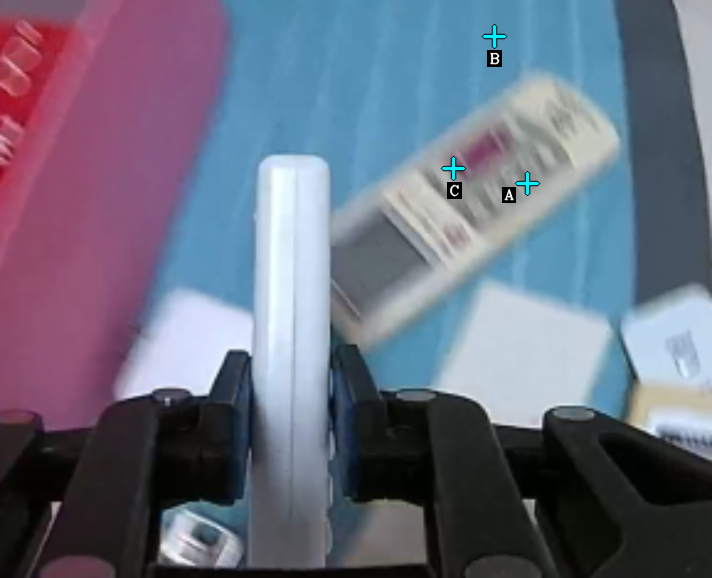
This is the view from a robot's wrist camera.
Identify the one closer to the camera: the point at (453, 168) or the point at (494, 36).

the point at (453, 168)

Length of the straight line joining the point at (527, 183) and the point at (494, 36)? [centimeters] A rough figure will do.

10cm

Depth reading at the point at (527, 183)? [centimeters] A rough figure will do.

27cm

